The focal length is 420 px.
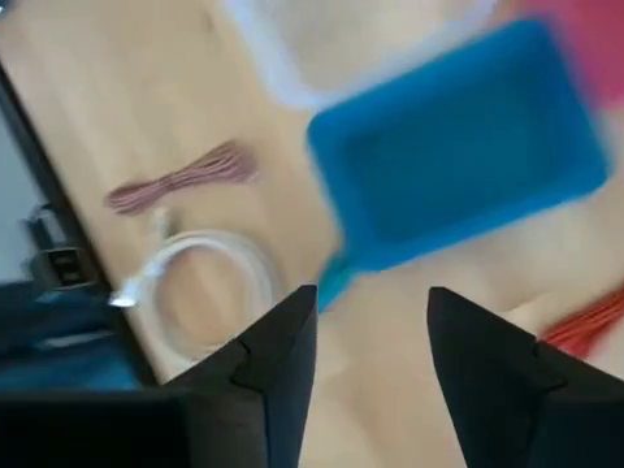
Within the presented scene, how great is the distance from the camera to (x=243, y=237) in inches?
16.29

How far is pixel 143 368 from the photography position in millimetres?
455

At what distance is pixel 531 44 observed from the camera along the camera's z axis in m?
0.283

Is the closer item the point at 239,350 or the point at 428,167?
the point at 239,350

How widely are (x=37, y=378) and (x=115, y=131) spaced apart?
11.47 inches

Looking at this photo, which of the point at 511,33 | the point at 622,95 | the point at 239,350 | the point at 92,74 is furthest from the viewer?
the point at 92,74

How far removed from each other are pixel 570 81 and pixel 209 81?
0.311 m

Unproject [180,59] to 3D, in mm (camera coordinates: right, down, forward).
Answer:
(-130, -173, 424)

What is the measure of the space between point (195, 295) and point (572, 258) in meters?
0.345

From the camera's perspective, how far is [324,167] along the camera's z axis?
0.337 meters

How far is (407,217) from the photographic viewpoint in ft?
1.194

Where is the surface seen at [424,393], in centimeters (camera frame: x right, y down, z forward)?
(10.0, 14.2, 37.0)

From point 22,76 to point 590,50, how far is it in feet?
1.852

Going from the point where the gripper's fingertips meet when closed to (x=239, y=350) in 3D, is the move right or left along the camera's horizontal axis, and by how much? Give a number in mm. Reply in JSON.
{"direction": "left", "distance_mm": 29}

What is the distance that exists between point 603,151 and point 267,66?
28.7cm

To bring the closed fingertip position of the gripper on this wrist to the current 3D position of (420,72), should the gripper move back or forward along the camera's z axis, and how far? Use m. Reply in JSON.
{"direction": "forward", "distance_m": 0.196}

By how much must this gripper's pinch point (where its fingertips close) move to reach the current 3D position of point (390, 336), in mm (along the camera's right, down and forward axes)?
(54, 73, 268)

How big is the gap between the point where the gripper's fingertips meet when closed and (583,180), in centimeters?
24.1

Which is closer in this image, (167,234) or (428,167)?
(428,167)

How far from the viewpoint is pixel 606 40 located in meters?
0.313

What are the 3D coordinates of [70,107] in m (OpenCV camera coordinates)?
(-0.258, -0.136, 0.467)

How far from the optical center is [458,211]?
13.79 inches

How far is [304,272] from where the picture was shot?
0.397 m

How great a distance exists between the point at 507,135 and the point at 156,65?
0.342 m

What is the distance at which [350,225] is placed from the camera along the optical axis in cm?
33.0

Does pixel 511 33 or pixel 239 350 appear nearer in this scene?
pixel 239 350

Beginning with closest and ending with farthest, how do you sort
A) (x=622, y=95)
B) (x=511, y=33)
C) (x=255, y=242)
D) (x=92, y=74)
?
(x=511, y=33) < (x=622, y=95) < (x=255, y=242) < (x=92, y=74)
